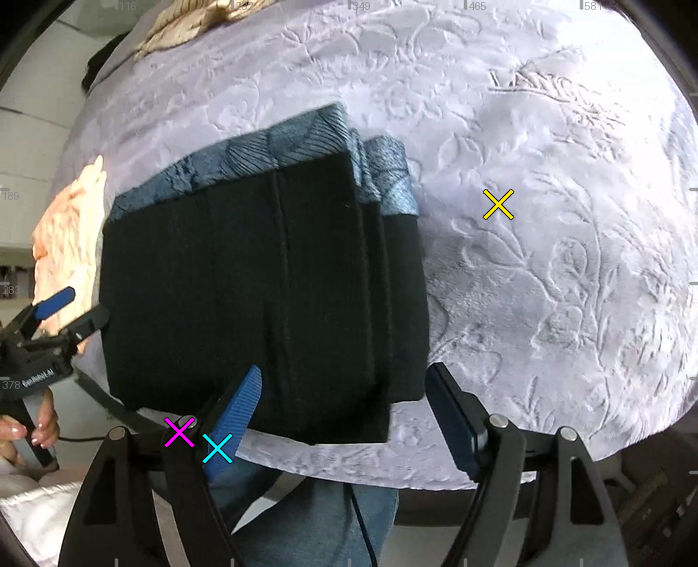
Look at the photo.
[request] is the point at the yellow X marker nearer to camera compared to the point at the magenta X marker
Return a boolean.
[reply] False
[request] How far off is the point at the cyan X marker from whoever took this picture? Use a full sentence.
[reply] The depth at the point at the cyan X marker is 66 mm.
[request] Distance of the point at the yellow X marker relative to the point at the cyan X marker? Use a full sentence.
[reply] A straight line from the point at the cyan X marker to the point at the yellow X marker would be 191 mm long.
